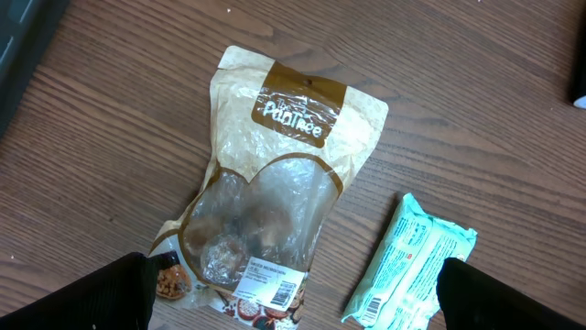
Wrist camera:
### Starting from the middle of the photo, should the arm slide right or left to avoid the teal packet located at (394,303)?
Left

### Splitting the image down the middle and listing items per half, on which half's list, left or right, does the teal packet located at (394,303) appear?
Right

